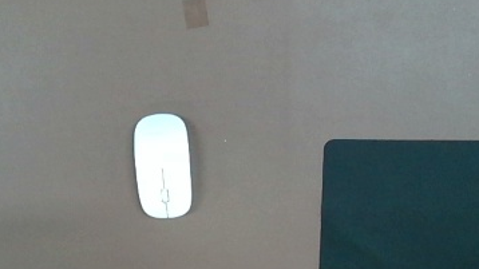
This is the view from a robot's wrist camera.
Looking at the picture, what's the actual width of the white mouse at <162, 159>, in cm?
5.7
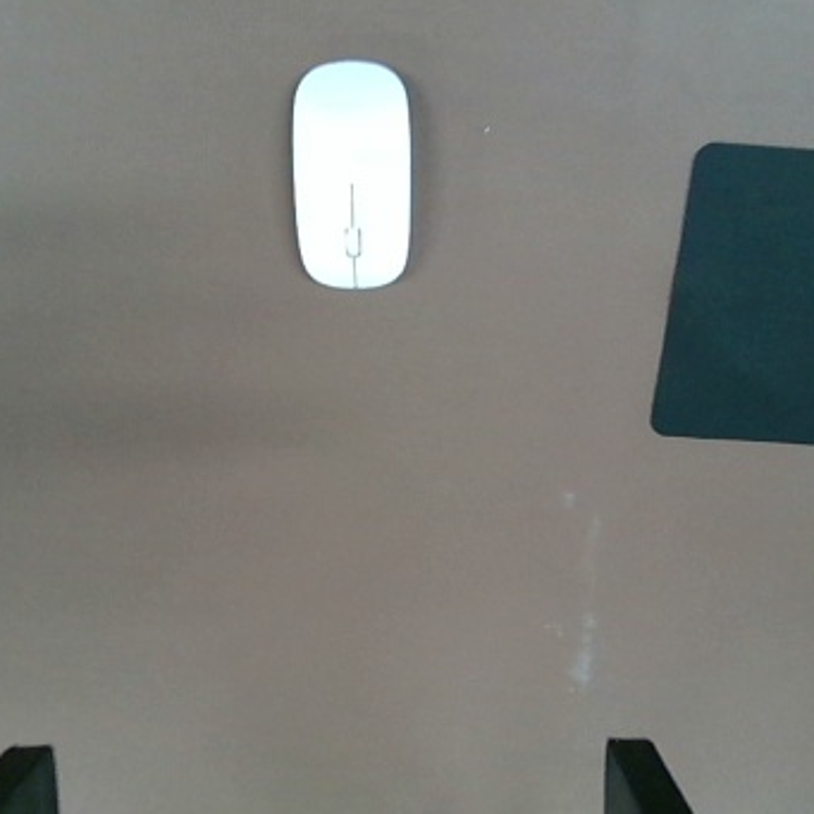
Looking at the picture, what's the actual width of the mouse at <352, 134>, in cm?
5.7
